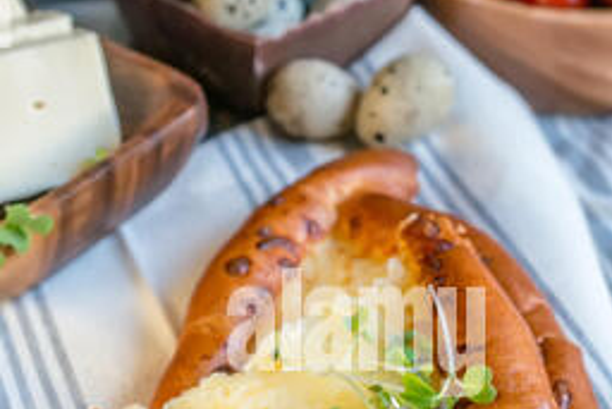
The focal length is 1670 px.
Query: Find the depth of the dark wooden bowl seen at (249, 51).
Result: Around 63.0 cm
